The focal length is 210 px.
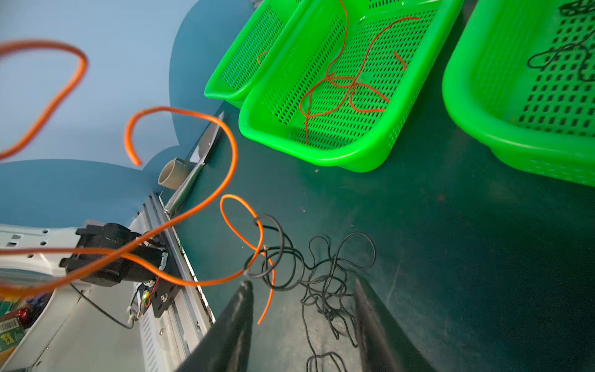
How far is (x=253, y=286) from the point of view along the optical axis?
0.305m

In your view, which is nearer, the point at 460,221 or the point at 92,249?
the point at 460,221

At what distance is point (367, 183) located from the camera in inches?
10.99

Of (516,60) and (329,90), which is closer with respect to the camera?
(516,60)

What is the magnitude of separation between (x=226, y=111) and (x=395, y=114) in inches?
22.81

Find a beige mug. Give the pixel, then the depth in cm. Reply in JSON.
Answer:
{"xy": [172, 174], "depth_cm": 54.4}

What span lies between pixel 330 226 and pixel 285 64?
11.38 inches

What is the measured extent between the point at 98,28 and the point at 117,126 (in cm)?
22.7

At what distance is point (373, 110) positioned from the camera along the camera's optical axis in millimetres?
284

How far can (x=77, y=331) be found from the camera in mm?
551

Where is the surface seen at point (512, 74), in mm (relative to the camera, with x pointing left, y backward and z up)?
(-226, -218, 97)

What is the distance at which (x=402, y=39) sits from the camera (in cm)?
35.2

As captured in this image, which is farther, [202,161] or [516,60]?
[202,161]

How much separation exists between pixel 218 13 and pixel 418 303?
2.801 feet

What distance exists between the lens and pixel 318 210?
303mm

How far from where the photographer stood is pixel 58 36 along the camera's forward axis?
48.7cm

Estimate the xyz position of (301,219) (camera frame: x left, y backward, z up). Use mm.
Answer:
(-7, -313, -63)

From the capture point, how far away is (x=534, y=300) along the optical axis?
0.159 m
